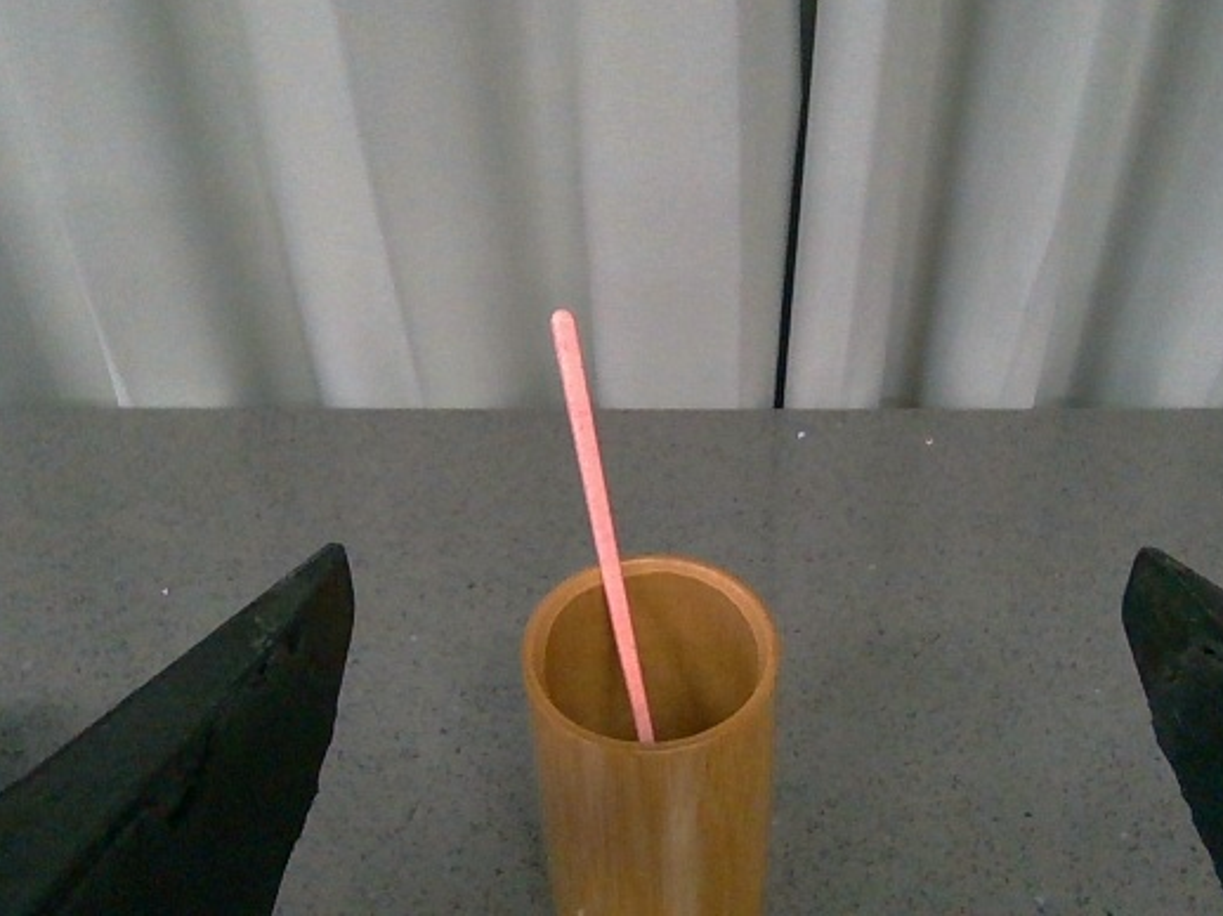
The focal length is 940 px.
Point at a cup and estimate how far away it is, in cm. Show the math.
Pixel: (657, 827)
Edge pixels: (534, 736), (773, 736)
Apparent size = 773 - 534 = 239 px
Real size ~ 7.2 cm
Depth = focal length * real size / apparent size = 940 * 7.2 / 239 = 28.3 cm
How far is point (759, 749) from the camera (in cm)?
28.3
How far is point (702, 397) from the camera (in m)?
0.638
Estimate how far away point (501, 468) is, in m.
0.582
